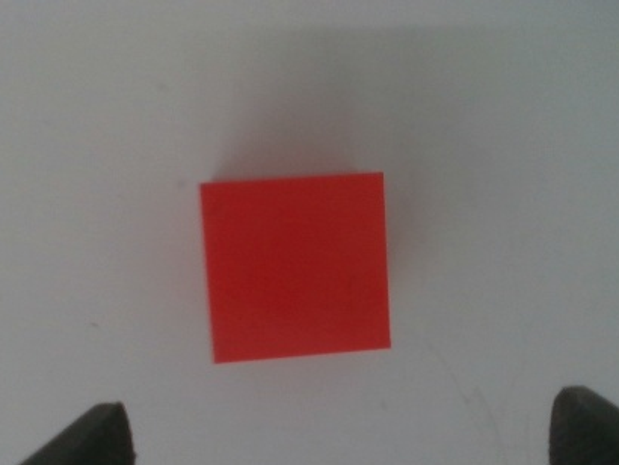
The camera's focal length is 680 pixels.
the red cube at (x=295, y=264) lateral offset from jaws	Left by 0.5 inches
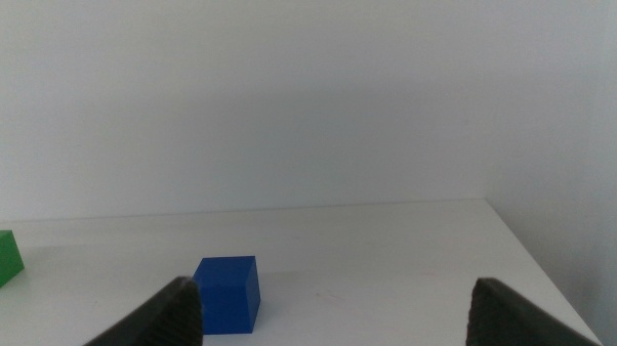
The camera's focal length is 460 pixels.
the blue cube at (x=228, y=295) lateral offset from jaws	Left by 3.0 inches
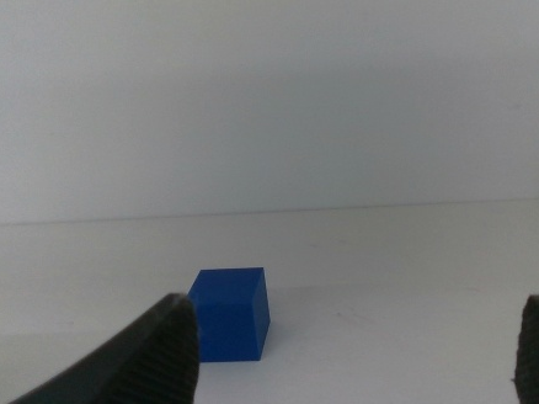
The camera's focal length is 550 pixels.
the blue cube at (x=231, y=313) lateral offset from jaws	Left by 3.0 inches
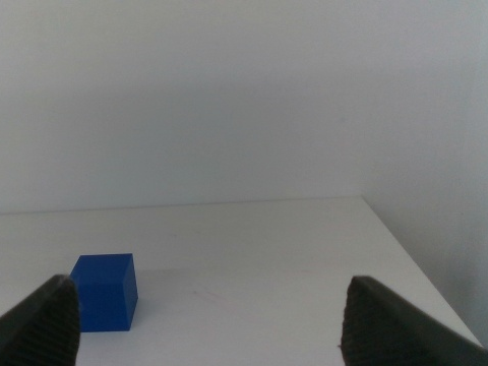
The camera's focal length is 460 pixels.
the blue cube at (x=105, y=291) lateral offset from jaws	Left by 3.0 inches
